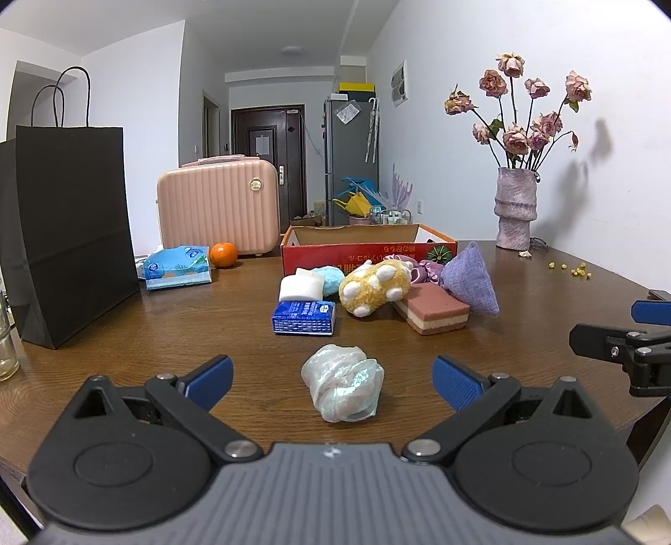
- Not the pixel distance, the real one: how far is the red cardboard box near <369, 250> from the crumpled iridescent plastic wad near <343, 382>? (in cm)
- 35.0 centimeters
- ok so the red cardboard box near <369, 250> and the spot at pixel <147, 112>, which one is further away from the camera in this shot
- The spot at pixel <147, 112>
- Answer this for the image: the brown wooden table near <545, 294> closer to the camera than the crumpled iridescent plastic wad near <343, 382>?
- No
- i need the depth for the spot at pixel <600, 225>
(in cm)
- 64.9 centimeters
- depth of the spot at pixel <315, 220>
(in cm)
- 454.1 centimeters
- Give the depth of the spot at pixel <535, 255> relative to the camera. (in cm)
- 76.1 centimeters
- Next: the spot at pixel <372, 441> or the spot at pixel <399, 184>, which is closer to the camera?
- The spot at pixel <372, 441>
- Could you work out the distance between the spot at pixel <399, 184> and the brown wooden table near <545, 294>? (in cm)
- 225.8 centimeters
